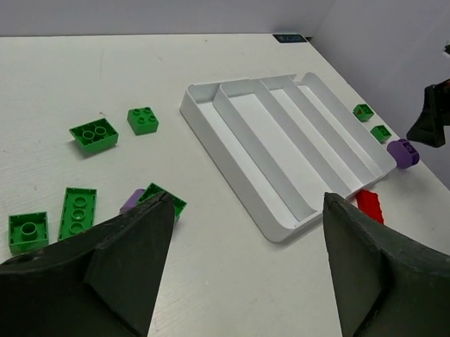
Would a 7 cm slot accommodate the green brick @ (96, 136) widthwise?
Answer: yes
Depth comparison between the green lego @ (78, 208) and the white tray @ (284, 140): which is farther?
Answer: white tray
